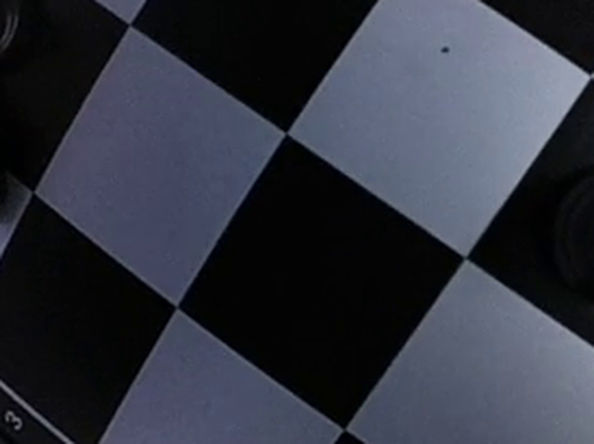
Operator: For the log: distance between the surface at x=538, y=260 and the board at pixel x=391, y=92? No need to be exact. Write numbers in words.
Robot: Three centimetres
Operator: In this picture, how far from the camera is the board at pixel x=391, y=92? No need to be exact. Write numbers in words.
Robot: Eleven centimetres
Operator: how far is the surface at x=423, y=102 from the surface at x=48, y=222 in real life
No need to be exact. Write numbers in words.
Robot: Six centimetres
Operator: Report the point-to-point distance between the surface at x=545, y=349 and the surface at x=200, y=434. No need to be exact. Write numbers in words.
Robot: Five centimetres
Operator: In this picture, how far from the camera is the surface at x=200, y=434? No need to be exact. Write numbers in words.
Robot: Twelve centimetres
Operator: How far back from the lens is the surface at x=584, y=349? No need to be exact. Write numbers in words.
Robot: Ten centimetres
